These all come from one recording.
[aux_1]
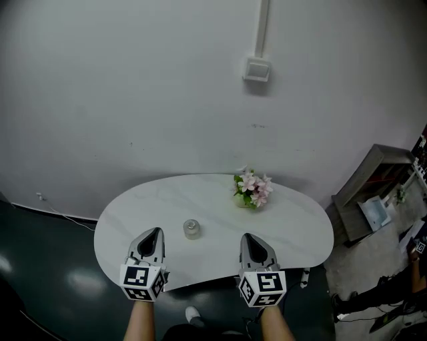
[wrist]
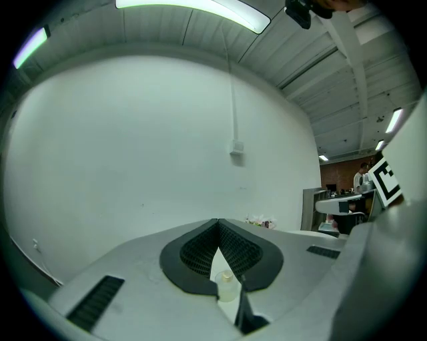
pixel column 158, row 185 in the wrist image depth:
45.3 cm.
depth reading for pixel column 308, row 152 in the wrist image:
118.4 cm.
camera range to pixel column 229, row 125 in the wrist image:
66.8 cm.
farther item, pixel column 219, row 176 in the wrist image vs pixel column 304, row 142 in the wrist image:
Pixel column 304, row 142 in the wrist image.
